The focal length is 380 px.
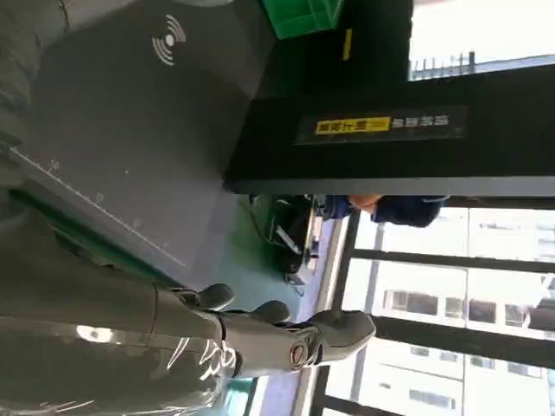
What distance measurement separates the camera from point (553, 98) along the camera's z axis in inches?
13.78

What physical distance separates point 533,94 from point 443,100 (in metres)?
0.08

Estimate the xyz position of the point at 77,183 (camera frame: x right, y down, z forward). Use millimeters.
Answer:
(-161, -20, 301)

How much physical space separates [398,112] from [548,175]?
16.0 cm

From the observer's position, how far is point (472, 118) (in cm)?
37.7

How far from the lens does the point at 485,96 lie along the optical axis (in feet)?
1.25

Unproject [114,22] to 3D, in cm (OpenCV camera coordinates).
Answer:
(-14.1, -16.0, 32.2)

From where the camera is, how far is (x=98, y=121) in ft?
1.03

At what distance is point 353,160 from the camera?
0.41m

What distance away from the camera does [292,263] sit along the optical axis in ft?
2.26

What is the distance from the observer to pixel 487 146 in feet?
1.17

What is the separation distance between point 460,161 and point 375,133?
3.83 inches

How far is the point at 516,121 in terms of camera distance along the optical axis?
35.5cm

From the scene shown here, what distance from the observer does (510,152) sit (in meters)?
0.34

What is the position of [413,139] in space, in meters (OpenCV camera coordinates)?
(0.142, -0.072, 0.394)
